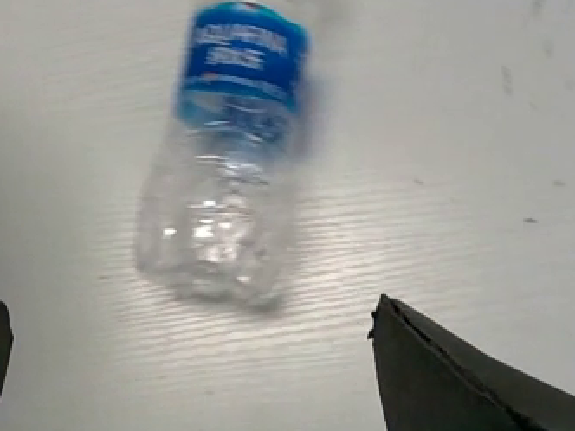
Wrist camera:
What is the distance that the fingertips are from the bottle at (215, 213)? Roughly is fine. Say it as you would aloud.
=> eighteen centimetres
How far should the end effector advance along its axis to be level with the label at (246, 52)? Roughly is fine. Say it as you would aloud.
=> sixteen centimetres
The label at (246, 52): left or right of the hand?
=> right
